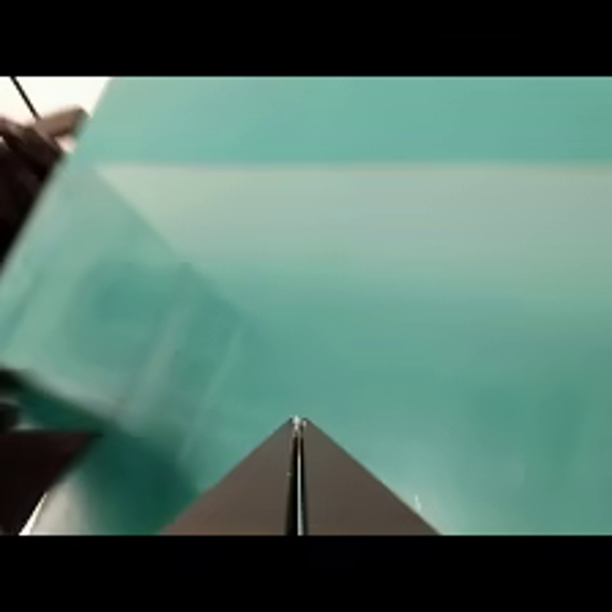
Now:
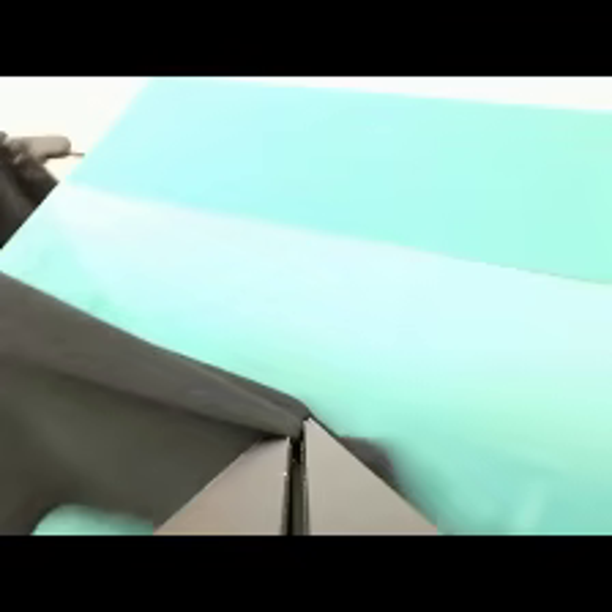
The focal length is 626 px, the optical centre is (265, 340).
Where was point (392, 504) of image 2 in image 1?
on the gripper
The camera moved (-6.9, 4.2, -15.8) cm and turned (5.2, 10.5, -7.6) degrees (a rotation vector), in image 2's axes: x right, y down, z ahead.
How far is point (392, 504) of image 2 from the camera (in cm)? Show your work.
Same point in image 1: it moves with the camera, so can't triangulate
Depth by eye ≈ 11.8 cm
